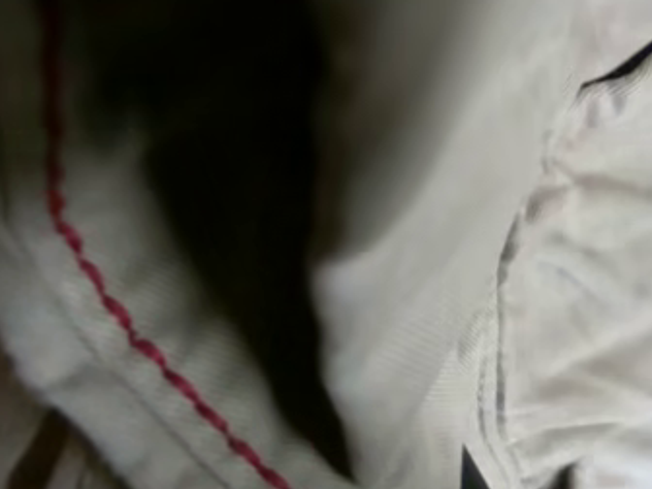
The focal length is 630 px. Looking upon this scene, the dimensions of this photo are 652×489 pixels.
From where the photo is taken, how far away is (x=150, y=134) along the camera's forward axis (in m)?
0.080

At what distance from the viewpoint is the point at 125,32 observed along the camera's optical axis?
0.246ft

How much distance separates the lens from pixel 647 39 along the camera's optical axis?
0.147m

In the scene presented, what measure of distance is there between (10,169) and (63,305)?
1.7cm

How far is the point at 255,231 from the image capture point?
88mm

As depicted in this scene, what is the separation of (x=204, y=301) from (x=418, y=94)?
0.046 m

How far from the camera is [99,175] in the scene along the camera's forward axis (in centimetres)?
7.7

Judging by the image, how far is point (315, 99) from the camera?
3.60 inches

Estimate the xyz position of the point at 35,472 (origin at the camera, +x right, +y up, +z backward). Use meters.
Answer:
(-0.035, -0.028, -0.081)

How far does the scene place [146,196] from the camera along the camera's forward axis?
0.080 metres

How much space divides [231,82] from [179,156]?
1.2cm

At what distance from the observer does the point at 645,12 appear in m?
0.143

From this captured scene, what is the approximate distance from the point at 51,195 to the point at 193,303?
0.068 feet

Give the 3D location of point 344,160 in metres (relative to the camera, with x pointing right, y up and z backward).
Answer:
(0.003, 0.012, -0.092)

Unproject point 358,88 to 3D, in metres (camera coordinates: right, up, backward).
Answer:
(0.005, 0.023, -0.093)

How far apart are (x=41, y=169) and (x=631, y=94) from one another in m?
0.133

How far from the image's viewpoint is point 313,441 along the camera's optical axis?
8.5 centimetres
